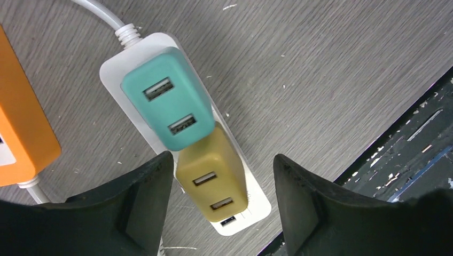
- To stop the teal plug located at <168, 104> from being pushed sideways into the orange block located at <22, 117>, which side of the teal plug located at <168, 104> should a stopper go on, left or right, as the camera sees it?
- left
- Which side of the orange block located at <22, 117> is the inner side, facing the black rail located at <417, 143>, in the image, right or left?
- right
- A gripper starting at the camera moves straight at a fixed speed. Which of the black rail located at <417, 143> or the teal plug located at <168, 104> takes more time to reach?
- the black rail
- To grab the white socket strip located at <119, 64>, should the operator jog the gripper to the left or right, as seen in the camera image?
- left
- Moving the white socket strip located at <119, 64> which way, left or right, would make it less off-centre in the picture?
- right
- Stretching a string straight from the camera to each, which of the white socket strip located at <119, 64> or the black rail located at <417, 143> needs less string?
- the white socket strip
